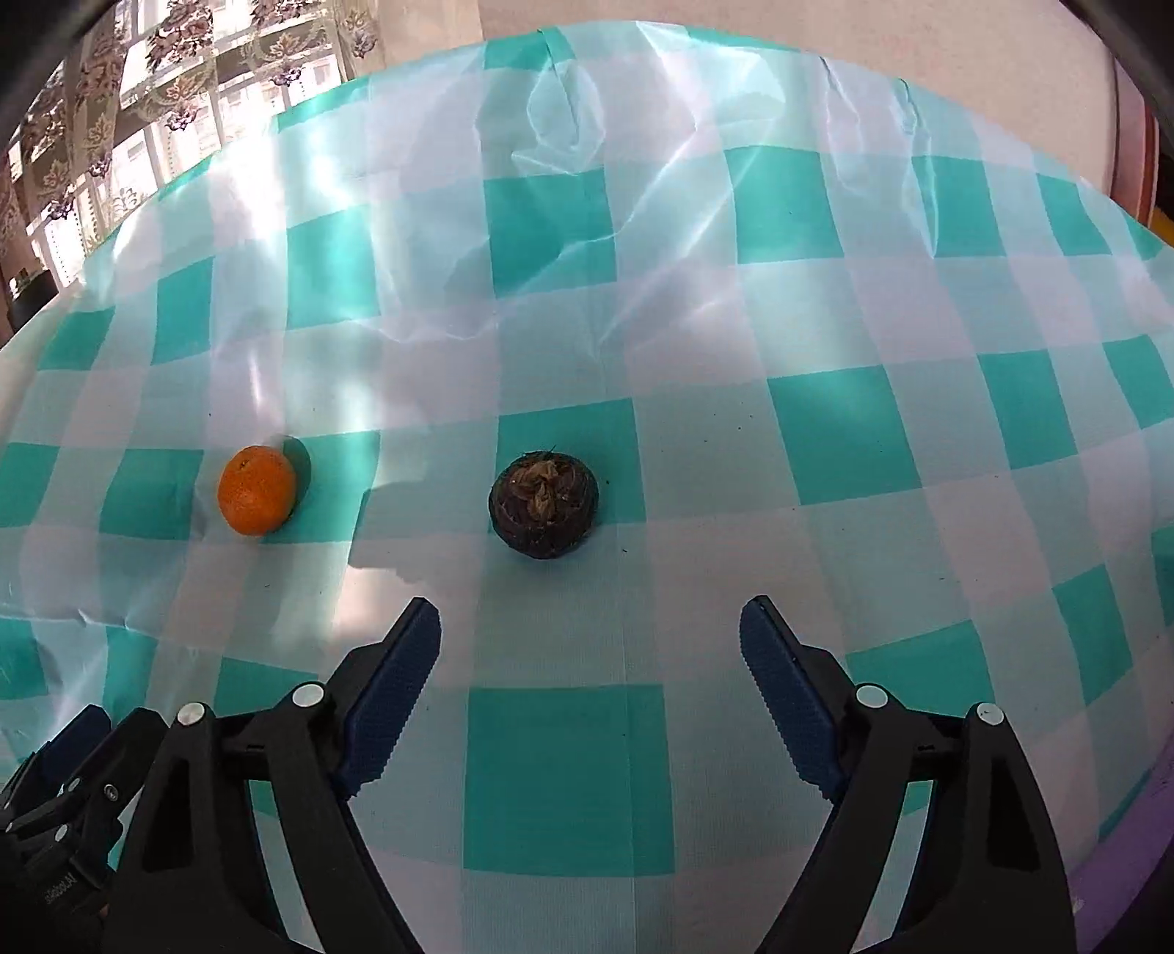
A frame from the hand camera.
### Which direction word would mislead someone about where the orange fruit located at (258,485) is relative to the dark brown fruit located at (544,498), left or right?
right

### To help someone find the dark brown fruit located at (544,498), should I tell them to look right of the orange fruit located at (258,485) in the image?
yes

